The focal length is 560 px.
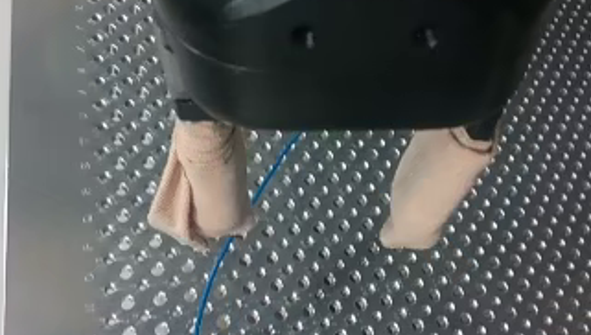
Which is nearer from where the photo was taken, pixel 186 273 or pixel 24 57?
pixel 186 273

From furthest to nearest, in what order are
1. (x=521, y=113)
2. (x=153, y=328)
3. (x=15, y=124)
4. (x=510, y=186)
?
1. (x=521, y=113)
2. (x=510, y=186)
3. (x=15, y=124)
4. (x=153, y=328)

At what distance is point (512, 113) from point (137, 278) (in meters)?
0.365

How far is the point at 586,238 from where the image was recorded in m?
0.481

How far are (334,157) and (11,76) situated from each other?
0.249 meters

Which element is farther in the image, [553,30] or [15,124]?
[553,30]

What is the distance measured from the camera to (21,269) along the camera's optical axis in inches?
13.89

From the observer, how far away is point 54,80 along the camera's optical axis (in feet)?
1.369

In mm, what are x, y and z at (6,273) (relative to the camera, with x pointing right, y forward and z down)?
(-182, 350, 67)

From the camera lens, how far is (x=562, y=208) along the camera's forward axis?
0.489 m

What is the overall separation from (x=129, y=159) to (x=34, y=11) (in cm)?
14.6

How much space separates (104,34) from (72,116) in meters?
0.079

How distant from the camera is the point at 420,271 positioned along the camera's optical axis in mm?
426

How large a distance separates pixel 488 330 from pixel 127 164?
0.962 feet

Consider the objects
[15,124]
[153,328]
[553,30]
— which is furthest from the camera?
[553,30]

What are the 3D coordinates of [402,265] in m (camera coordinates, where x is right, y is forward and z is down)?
(0.081, 0.425, 0.075)

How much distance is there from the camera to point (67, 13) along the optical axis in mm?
446

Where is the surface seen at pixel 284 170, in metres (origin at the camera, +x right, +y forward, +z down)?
(-0.009, 0.434, 0.002)

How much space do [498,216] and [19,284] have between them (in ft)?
1.198

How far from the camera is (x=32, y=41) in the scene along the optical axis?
0.427m

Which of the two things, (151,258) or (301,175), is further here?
(301,175)

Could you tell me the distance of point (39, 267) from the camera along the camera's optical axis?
0.356 metres

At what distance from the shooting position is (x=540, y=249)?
1.517 ft
